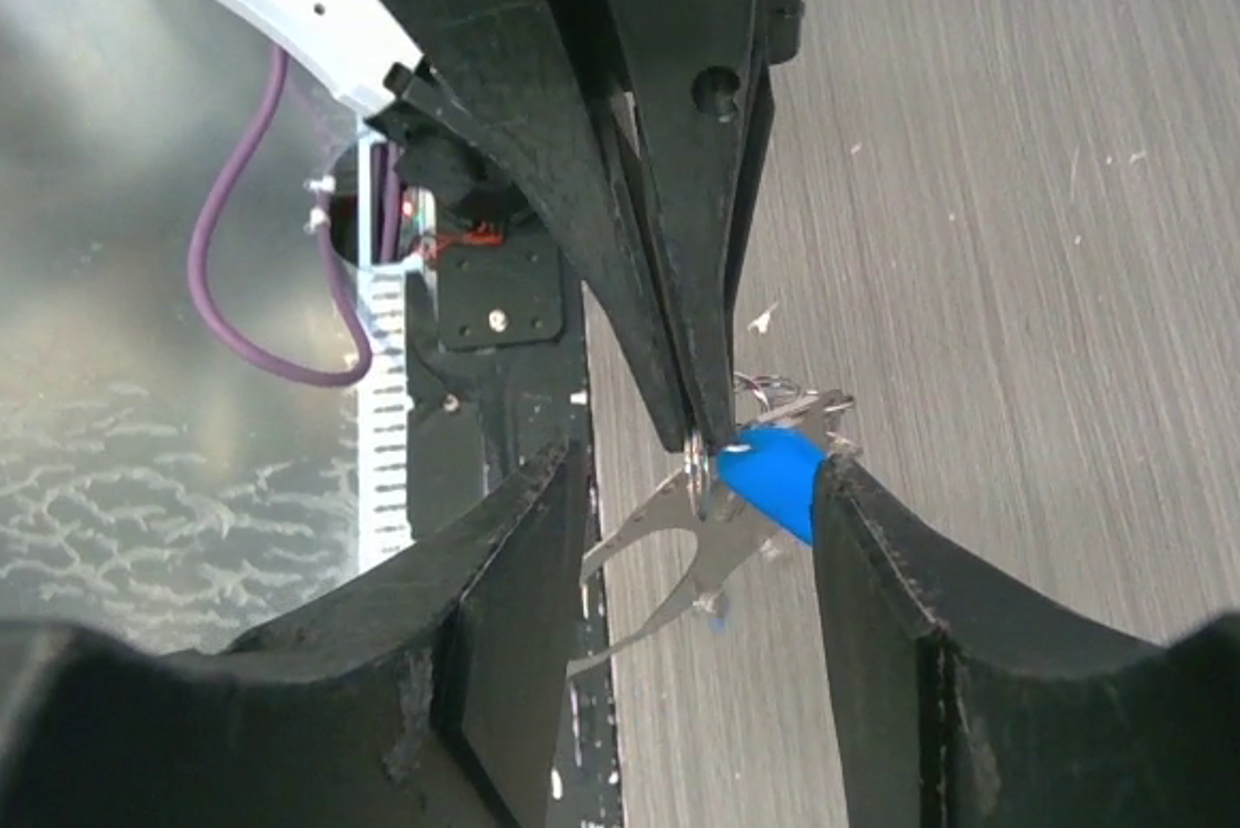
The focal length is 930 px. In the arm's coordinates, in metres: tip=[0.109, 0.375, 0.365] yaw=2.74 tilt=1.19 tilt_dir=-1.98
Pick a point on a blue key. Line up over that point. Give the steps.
Blue key: pixel (772, 471)
Where the gripper would land: (704, 601)
Error right in the picture ≈ 0.016 m
Error up in the picture ≈ 0.009 m
Picture right, in the arm's axes = (cos(yaw), sin(yaw)) = (cos(2.74), sin(2.74)) = (-0.920, 0.391)
Picture up, in the arm's axes = (-sin(yaw), cos(yaw)) = (-0.391, -0.920)
Move = error right * picture right + error up * picture up = 0.016 * (-0.920, 0.391) + 0.009 * (-0.391, -0.920) = (-0.018, -0.002) m
Goal = tip + move = (0.109, 0.375) + (-0.018, -0.002) = (0.091, 0.373) m
Distance to move = sqrt((-0.018)^2 + (-0.002)^2) = 0.018 m
Lined up already (within 0.02 m)? 0.018 < 0.02, so yes
